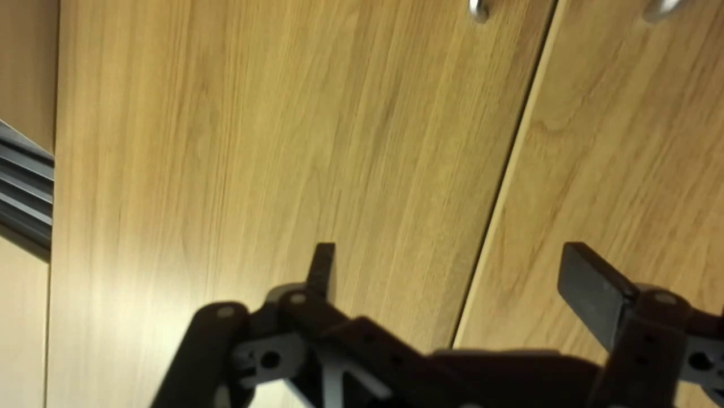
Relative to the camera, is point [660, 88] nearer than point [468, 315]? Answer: yes
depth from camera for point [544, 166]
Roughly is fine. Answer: About 24 cm from the camera.
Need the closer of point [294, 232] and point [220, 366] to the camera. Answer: point [220, 366]
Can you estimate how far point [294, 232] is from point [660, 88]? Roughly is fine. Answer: Looks like 24 cm.
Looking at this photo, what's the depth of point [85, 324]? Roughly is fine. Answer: Point [85, 324] sits about 46 cm away.
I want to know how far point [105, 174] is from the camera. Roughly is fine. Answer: Depth: 41 cm.
